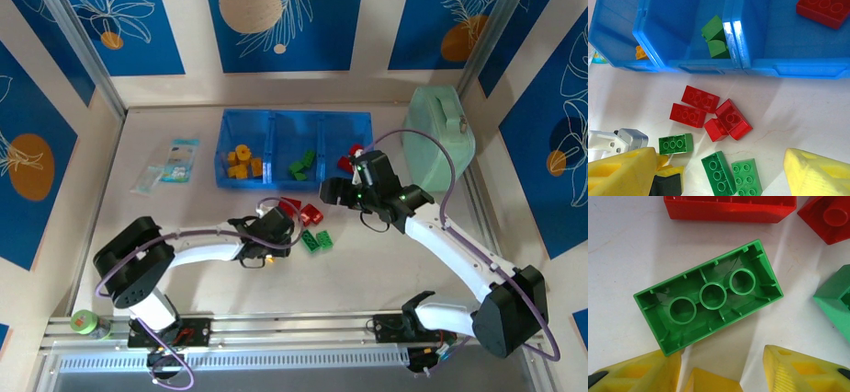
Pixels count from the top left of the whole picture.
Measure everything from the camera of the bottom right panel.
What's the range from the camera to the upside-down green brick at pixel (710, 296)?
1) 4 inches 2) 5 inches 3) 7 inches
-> 1) 4 inches
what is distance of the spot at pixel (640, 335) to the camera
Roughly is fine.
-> 4 inches
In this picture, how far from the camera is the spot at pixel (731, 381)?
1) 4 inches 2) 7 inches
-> 1) 4 inches
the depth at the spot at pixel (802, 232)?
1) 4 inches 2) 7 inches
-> 1) 4 inches
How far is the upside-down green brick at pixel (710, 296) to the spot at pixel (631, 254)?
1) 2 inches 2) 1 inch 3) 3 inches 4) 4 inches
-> 1) 2 inches
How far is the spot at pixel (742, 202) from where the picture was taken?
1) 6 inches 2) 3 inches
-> 2) 3 inches
